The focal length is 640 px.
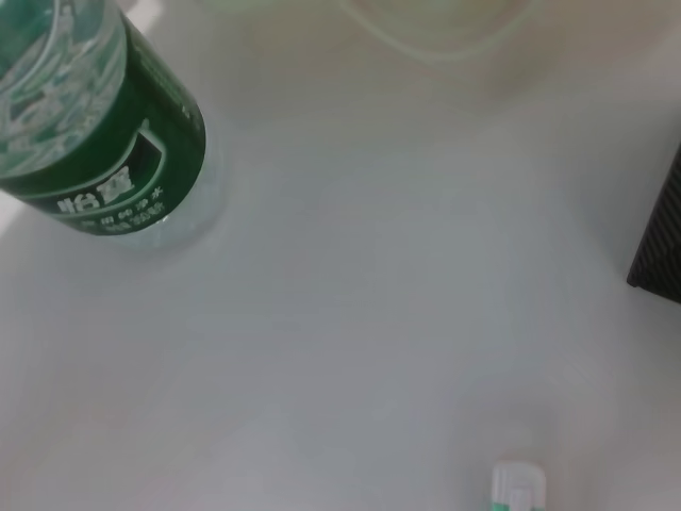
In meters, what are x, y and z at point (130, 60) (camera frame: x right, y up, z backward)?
(-0.054, 0.049, -0.161)

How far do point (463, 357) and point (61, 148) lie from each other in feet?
0.44

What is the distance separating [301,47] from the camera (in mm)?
251

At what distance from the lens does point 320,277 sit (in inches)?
8.86

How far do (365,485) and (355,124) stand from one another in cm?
12.6

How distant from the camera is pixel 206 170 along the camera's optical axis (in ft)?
0.70

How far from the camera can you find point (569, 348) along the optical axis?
0.675 feet

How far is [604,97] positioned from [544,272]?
0.218 feet

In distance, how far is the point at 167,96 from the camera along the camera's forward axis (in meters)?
0.18

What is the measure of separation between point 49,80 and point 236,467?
13.2 cm

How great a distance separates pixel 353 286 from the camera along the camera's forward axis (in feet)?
0.73

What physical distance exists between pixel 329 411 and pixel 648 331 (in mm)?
104

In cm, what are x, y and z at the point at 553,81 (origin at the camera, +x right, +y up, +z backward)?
(7.3, 6.2, -23.0)

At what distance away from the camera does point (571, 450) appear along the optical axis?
198 millimetres

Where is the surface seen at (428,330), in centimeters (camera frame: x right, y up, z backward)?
(2.7, -2.4, -21.4)

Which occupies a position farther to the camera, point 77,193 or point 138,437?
point 138,437

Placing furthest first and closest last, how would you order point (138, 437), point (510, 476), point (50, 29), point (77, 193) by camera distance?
point (138, 437)
point (510, 476)
point (77, 193)
point (50, 29)

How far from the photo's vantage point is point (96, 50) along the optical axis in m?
0.15

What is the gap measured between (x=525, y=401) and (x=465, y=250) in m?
0.05

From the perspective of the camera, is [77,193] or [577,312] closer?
[77,193]

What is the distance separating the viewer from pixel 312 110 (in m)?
0.24

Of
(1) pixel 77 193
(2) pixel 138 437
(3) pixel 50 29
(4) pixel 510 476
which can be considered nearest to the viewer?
(3) pixel 50 29
